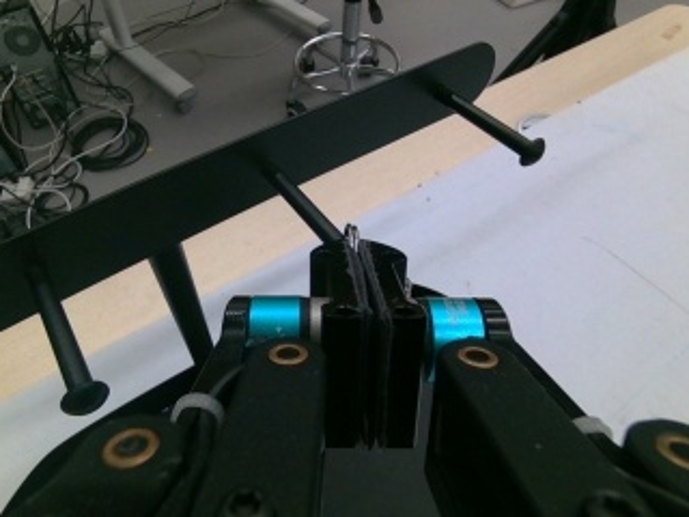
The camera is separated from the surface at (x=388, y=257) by 111 millimeters.
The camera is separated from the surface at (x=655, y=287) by 344 millimeters.
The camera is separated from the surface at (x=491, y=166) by 406 millimeters.
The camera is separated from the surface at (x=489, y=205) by 380 millimeters.
